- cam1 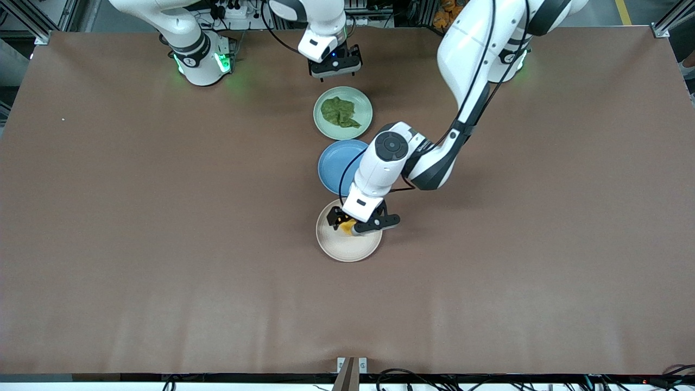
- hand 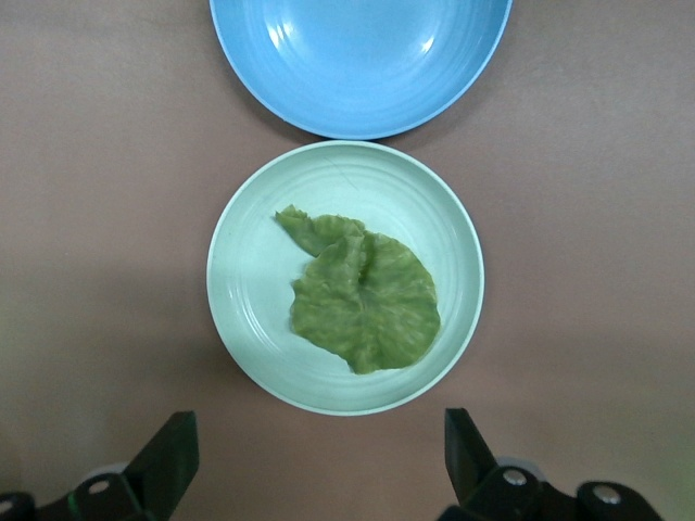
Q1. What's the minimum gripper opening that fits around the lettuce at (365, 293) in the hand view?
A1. Approximately 10.3 centimeters.

